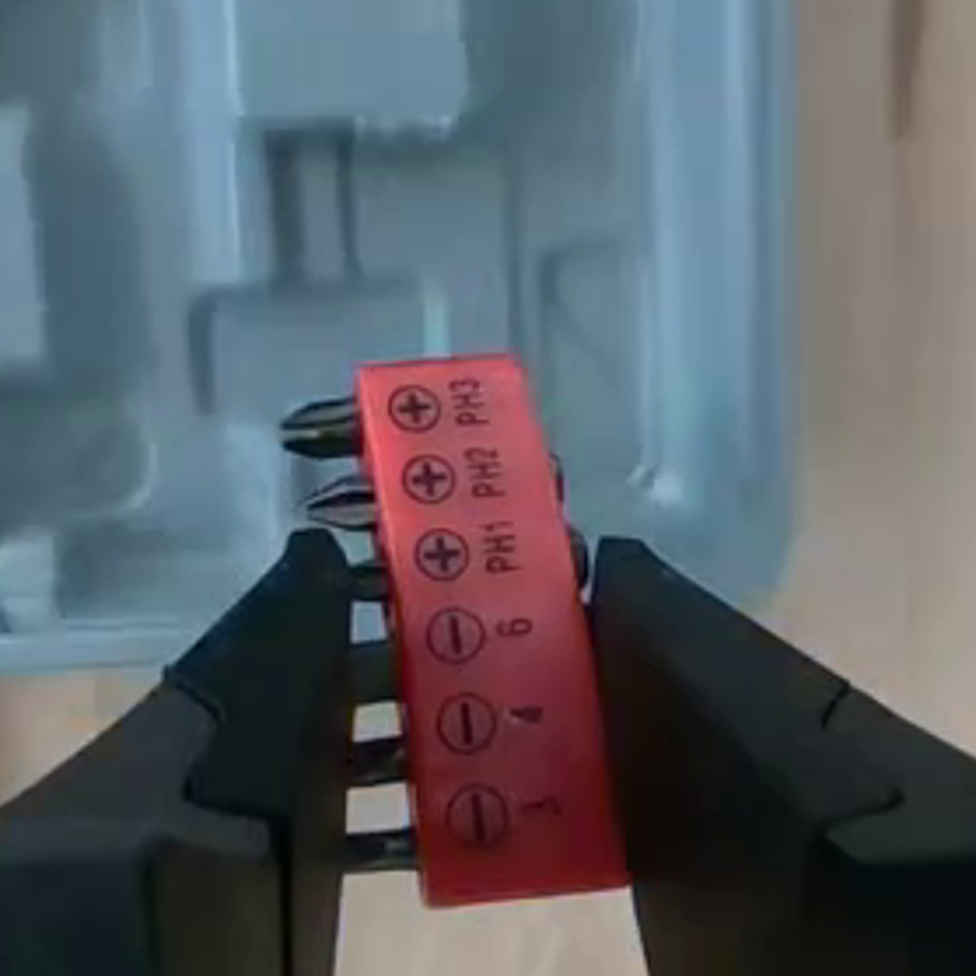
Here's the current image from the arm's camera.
I need the width of the red bit holder at column 474, row 540. Answer in a sentence.

From the image, the width of the red bit holder at column 474, row 540 is estimated at 1.6 cm.

Report the depth value at the red bit holder at column 474, row 540. Answer in a sentence.

From the viewpoint of this photo, the red bit holder at column 474, row 540 is 9.9 cm away.

Measure the red bit holder at column 474, row 540 for me, longest side. Answer in a sentence.

The longest measurement of the red bit holder at column 474, row 540 is around 4.6 cm.

